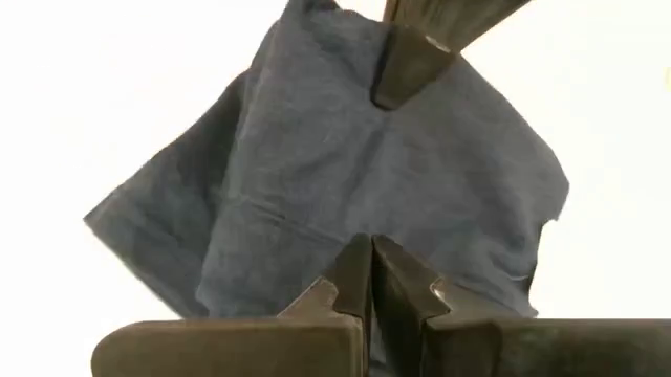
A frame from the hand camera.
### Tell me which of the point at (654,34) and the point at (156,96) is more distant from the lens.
point at (654,34)

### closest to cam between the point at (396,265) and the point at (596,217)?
point at (396,265)

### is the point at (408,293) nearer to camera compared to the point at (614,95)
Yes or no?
yes

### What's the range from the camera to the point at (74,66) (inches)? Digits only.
6.5

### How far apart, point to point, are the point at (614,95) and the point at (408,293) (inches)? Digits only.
11.4

